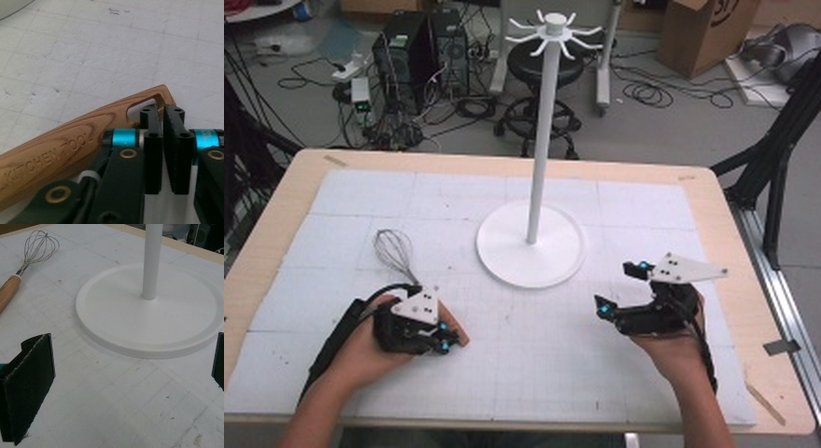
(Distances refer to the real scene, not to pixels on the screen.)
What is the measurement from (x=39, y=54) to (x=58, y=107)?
4.3 centimetres

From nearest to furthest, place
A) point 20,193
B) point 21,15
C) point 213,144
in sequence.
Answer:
point 213,144 → point 20,193 → point 21,15

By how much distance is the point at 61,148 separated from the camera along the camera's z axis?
9.6 cm

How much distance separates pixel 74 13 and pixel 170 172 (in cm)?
13.3

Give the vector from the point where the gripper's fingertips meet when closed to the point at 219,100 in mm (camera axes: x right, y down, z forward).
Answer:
(39, -15, 4)

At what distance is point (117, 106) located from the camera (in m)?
0.103

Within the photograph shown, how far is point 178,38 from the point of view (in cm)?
13.6

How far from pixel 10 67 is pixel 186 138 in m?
0.122

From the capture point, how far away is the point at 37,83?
134mm

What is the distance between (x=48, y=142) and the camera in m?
0.097

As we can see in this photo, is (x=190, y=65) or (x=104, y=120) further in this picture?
(x=190, y=65)

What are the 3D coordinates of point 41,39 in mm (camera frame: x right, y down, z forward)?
(-48, -50, 148)

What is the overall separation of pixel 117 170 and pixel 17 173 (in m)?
0.054

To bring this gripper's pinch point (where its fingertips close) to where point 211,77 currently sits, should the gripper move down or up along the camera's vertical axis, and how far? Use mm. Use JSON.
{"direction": "up", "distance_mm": 29}

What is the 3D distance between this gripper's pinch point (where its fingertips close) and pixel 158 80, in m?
0.031

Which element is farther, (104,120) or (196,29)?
(196,29)

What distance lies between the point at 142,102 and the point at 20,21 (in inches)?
4.70

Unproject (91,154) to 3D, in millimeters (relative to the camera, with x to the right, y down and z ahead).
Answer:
(-9, 20, 98)

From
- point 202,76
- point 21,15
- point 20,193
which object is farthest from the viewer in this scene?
point 21,15

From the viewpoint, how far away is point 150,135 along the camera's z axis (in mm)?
73

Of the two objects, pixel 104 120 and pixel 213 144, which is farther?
pixel 104 120

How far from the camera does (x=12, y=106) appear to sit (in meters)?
0.129

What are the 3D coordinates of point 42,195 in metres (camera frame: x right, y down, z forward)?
(-0.019, 0.023, 0.058)

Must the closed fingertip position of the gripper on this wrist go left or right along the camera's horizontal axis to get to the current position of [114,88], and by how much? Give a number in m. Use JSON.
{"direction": "left", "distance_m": 0.024}

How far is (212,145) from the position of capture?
71 millimetres

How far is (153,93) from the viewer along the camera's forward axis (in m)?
0.093
